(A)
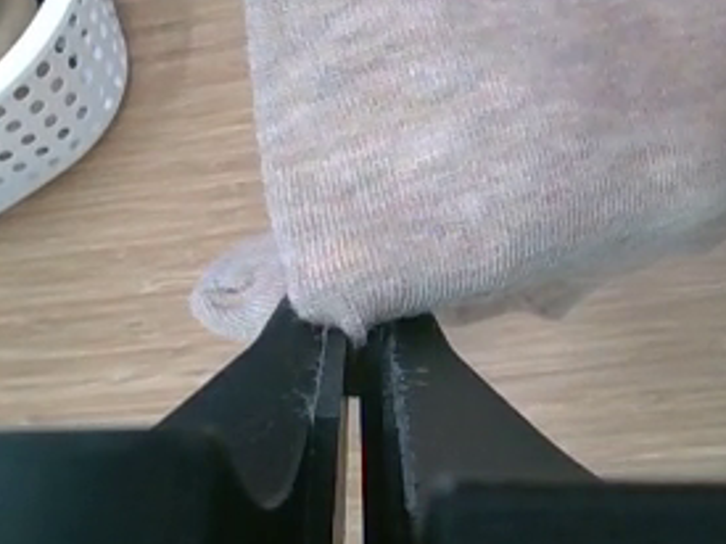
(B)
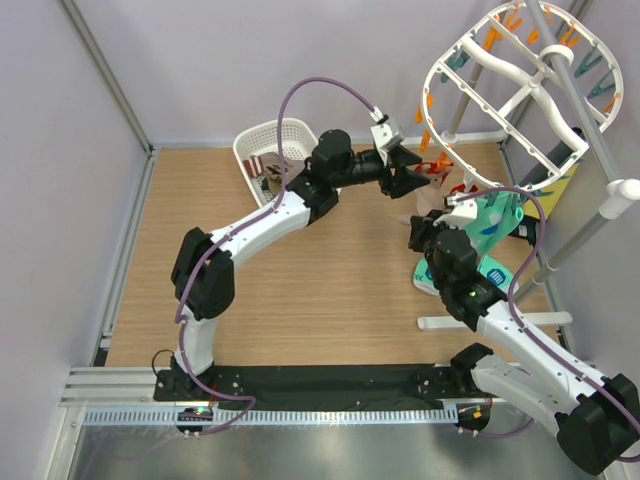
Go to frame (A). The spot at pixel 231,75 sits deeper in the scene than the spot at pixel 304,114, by 0.329 m.
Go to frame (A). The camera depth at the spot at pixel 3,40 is 0.422 m.
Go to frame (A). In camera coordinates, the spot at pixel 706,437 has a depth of 0.327 m.
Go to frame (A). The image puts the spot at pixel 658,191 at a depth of 0.122 m.
